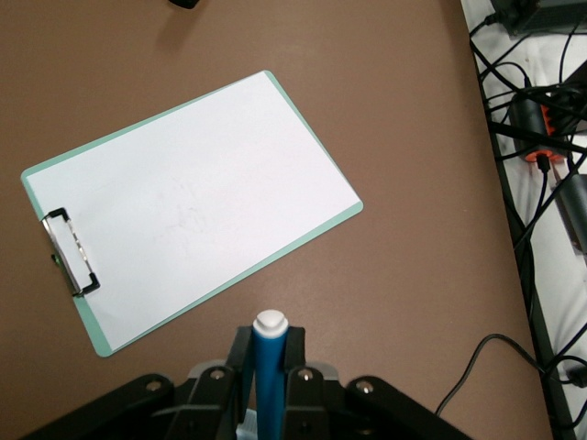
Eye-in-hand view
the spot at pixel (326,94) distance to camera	45 centimeters
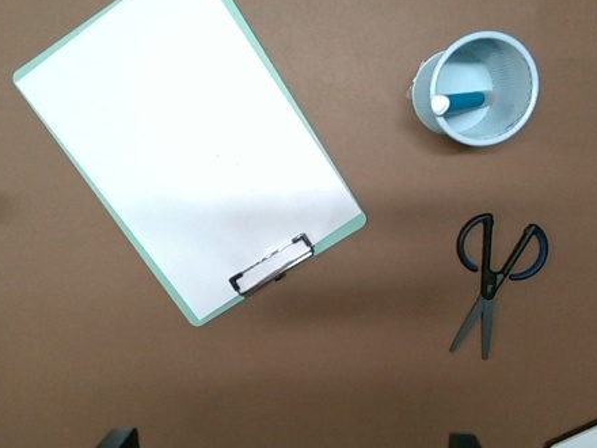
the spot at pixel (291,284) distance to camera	56 centimeters
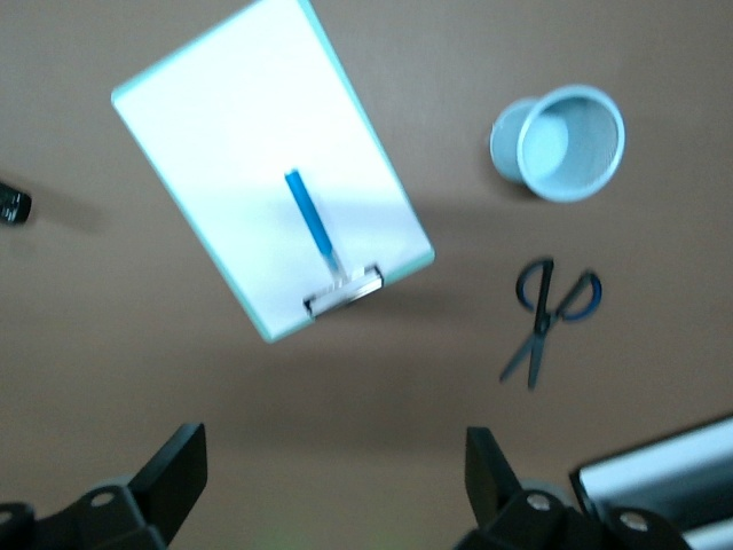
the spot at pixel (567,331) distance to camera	52 centimeters
